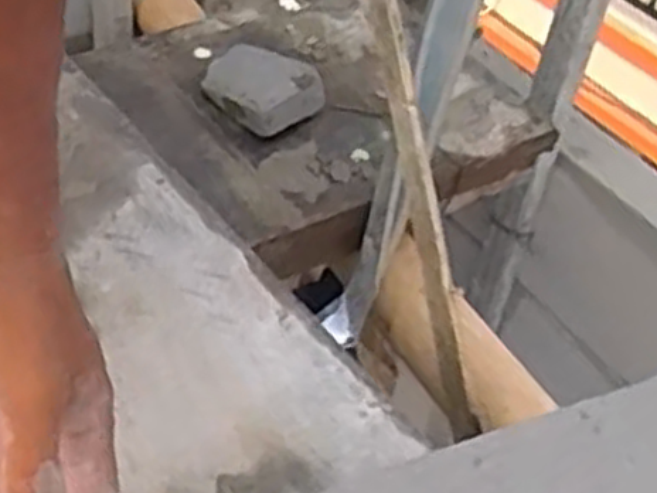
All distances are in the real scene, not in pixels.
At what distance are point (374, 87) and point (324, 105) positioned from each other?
2.32 inches

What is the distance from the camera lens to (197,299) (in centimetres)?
67.0

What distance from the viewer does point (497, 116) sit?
949 mm

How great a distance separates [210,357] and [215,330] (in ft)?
0.07

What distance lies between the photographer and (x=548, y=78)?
1.08m

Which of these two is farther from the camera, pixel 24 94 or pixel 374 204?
pixel 374 204

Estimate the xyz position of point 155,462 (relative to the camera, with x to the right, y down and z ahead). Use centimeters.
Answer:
(-9.8, 12.1, 57.4)

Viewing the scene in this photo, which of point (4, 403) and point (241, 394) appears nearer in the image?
point (4, 403)

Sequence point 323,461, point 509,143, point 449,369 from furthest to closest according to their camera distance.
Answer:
point 509,143
point 449,369
point 323,461

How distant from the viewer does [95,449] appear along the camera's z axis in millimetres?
422

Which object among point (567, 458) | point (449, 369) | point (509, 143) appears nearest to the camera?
point (567, 458)

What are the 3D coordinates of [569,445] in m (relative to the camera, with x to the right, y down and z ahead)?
(0.119, 0.099, 0.534)

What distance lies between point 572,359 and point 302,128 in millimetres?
501

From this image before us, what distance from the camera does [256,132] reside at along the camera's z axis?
34.98 inches

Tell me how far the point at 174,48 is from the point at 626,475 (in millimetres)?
624

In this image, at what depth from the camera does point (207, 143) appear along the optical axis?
0.89 metres

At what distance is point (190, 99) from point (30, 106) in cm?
56.2

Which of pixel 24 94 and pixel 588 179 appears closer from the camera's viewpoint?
pixel 24 94

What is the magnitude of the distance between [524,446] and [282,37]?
586 mm

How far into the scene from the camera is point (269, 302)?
0.67m

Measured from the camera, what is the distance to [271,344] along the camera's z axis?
0.65 metres

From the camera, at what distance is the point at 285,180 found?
85.1 centimetres

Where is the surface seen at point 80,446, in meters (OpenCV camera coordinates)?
(-0.102, 0.082, 0.416)
